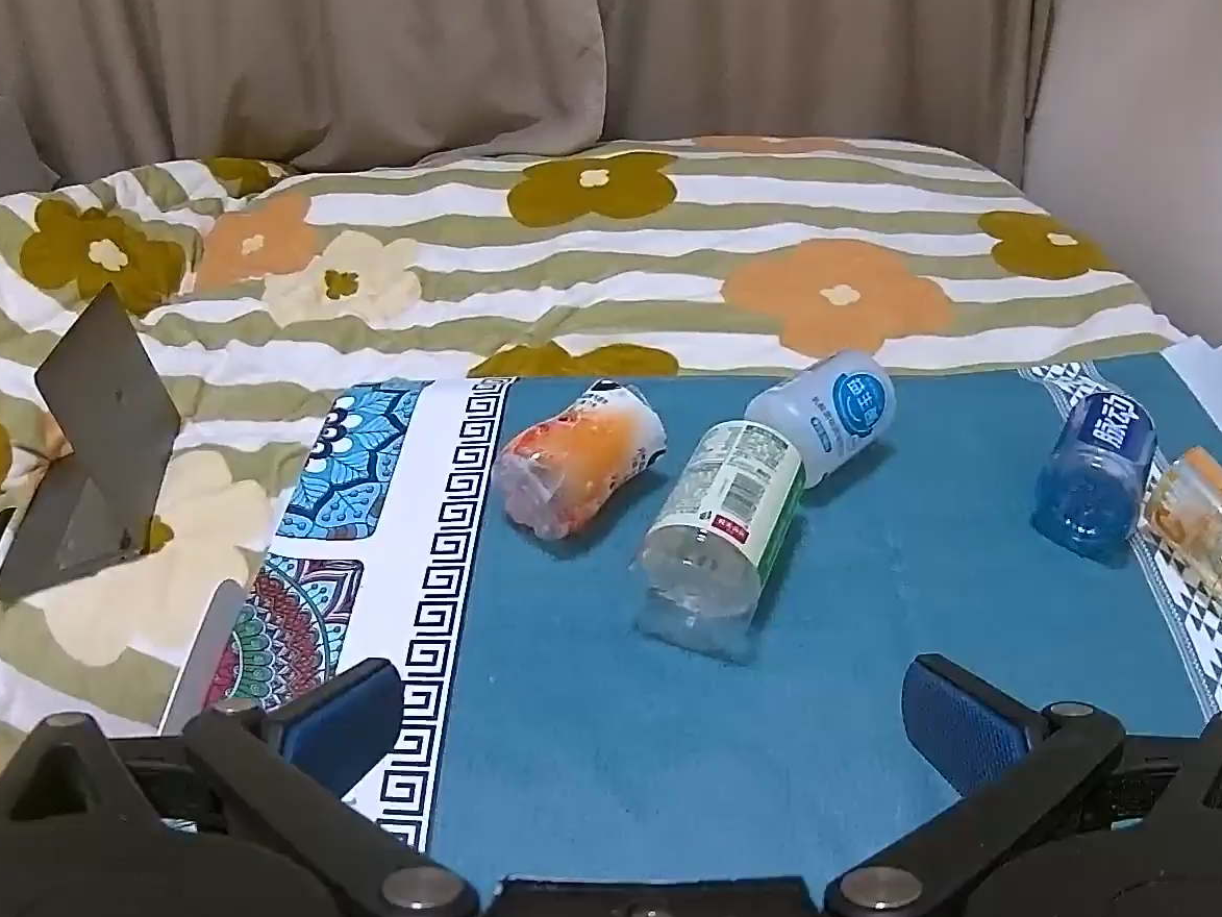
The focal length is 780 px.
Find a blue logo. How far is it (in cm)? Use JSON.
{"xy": [859, 404], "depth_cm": 41.1}
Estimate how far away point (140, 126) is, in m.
1.173
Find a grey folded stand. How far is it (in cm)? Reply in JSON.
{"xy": [95, 450], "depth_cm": 58.1}
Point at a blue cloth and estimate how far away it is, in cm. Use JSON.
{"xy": [668, 752], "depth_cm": 32.4}
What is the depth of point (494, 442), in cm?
47.2
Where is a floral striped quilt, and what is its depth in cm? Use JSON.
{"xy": [563, 252], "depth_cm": 99.9}
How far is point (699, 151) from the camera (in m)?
1.188
